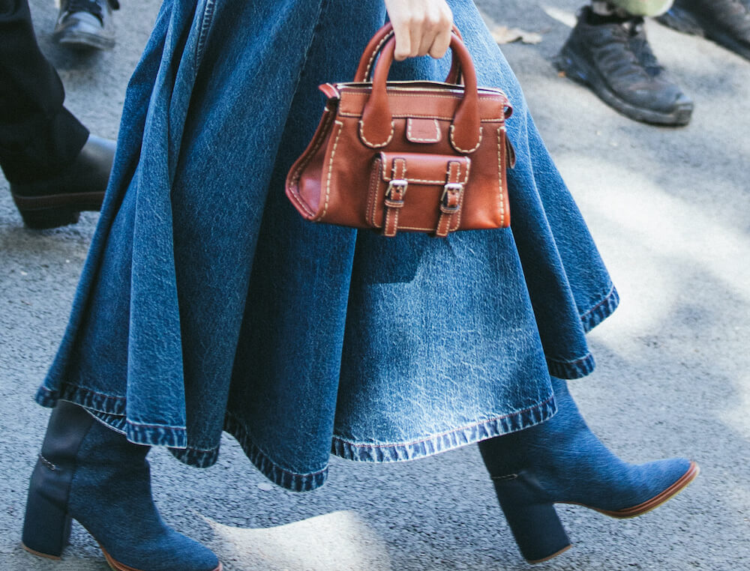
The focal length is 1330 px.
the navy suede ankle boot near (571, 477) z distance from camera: 57.8 inches
